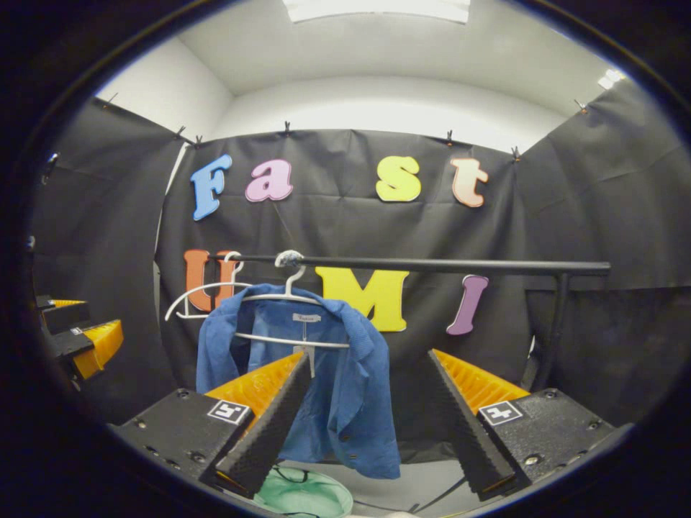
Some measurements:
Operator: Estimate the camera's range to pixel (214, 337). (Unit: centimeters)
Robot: approx. 36.8 centimeters
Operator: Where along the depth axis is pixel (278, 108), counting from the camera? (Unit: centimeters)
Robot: approx. 123.0 centimeters
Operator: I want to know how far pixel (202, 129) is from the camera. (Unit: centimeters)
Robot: approx. 119.8 centimeters
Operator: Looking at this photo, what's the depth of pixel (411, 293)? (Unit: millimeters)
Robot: approx. 867 millimeters
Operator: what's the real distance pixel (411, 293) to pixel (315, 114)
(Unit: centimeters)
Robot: approx. 129.8 centimeters
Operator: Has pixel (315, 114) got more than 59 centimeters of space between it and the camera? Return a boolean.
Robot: true
